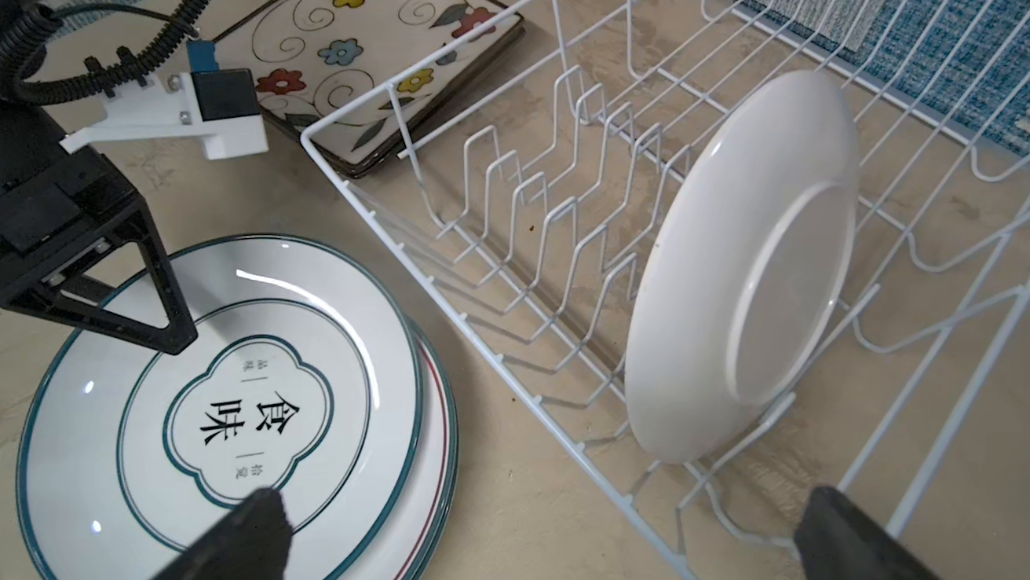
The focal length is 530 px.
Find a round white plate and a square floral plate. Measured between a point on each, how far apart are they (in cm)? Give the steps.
Round white plate: pixel (289, 391), depth ≈ 32.9 cm
Square floral plate: pixel (357, 21), depth ≈ 49.7 cm
Offset in the image plane ≈ 27.5 cm
Depth offset = 49.7 - 32.9 = 16.8 cm
Distance = sqrt(offset in the image plane^2 + depth offset^2) = sqrt(27.5^2 + 16.8^2) = 32.2 cm
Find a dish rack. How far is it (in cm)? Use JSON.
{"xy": [1001, 80], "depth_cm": 44.4}
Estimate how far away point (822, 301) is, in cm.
27.7
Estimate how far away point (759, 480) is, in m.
0.313
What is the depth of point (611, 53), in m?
0.515
